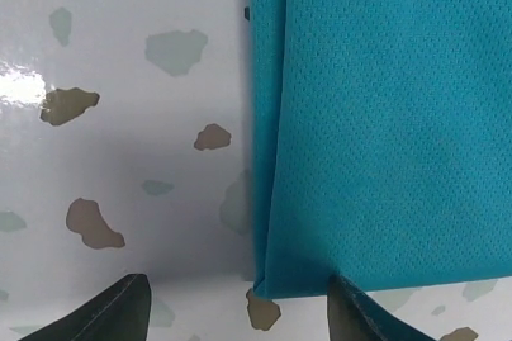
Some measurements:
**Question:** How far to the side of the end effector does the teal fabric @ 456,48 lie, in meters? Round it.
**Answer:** 0.06 meters right

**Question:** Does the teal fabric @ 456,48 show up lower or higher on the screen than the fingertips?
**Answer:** higher

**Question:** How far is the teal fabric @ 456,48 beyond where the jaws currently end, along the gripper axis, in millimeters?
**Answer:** 39 millimeters

